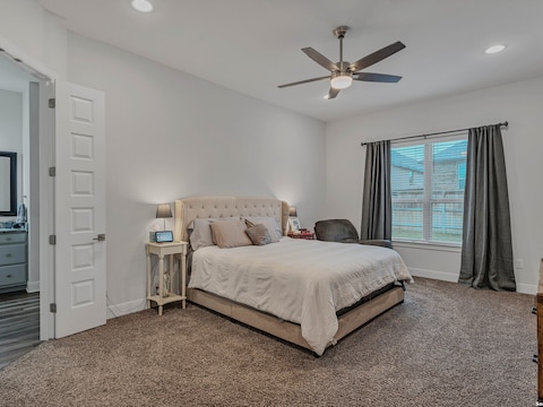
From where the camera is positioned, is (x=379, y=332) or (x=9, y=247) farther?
(x=9, y=247)

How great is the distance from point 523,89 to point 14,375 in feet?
20.8

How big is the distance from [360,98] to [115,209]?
3.94 m

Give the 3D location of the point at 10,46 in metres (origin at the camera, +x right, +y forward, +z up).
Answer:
(-1.96, 2.28, 1.18)

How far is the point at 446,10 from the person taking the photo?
9.17 feet

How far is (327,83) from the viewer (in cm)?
446

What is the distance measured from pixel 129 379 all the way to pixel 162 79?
3217mm

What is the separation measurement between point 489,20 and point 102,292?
445 cm

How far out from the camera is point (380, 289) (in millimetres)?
3526

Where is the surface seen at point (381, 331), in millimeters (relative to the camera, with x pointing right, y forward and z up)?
(1056, 3120, -1239)

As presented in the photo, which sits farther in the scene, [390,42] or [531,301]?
[531,301]

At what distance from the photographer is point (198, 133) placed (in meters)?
4.25

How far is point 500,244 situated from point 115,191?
199 inches

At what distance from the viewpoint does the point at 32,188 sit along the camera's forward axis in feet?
13.3

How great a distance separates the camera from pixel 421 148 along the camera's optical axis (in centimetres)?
545

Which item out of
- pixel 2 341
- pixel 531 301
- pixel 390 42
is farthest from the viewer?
pixel 531 301

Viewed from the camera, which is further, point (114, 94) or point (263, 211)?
point (263, 211)

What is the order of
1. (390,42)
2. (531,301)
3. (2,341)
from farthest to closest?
(531,301) → (390,42) → (2,341)

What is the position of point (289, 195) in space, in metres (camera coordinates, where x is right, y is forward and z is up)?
(0.30, 5.76, 0.15)

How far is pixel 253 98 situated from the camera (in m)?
5.08

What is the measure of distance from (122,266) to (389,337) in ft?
9.25

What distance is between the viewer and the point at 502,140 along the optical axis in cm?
462

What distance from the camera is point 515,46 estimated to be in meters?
3.48
